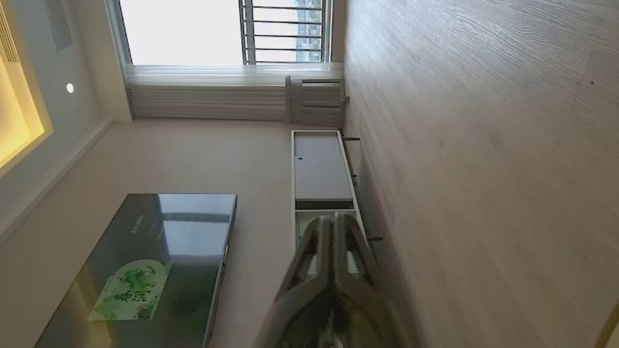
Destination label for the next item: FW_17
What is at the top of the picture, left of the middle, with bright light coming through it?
It is a window with railings outside it.

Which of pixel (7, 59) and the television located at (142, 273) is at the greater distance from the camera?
I'd go with pixel (7, 59).

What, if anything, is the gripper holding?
The gripper is not holding anything.

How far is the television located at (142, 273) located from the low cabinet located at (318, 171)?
Just about 1.08 meters.

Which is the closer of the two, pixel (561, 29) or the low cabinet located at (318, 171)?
Pixel (561, 29), it seems.

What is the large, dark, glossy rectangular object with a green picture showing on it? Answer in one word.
Television

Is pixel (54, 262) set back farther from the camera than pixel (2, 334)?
yes

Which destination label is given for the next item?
FW_17

